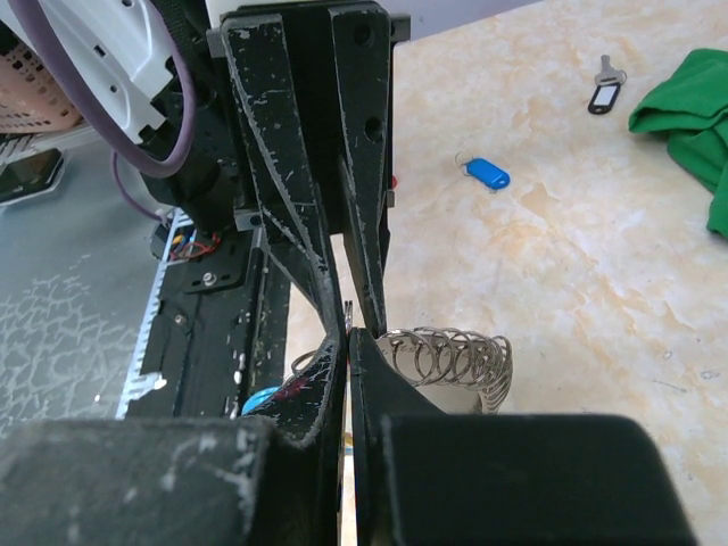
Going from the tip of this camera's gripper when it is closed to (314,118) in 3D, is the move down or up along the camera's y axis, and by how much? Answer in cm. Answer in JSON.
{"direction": "up", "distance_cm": 8.2}

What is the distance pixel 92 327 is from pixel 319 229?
1.435 feet

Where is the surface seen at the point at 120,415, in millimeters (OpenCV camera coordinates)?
(-227, 129, 411)

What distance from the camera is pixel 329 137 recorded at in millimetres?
177

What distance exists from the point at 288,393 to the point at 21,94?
891 mm

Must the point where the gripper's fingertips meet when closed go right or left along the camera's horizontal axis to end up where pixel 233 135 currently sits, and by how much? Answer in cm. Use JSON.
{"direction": "left", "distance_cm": 5.2}

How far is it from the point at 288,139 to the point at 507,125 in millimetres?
368

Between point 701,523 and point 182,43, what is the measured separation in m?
0.405

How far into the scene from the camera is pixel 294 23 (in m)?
0.161

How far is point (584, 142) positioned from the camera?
0.422m

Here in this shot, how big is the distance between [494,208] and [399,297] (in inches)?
4.81

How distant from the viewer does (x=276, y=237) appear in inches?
8.09

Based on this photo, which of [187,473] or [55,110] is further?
[55,110]

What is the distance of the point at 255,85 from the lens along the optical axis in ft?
0.514

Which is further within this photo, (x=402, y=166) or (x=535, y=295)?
(x=402, y=166)

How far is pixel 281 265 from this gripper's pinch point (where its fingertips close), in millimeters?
70

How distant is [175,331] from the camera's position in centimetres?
44.5

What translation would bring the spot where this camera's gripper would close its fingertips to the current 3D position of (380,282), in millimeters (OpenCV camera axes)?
(10, -18, 14)

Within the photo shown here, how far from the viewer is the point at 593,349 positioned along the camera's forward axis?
319 mm

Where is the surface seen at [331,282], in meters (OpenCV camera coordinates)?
(-0.012, 0.002, 0.160)

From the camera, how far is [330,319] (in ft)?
0.523

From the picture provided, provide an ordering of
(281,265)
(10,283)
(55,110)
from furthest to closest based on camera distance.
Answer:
(55,110) → (10,283) → (281,265)

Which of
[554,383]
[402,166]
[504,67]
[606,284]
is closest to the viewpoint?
[554,383]

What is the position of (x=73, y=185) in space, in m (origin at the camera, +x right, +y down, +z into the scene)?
(-0.440, -0.138, 0.669)

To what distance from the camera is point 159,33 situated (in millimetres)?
259

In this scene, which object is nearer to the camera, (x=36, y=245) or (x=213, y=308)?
(x=213, y=308)

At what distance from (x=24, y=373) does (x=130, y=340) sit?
135 millimetres
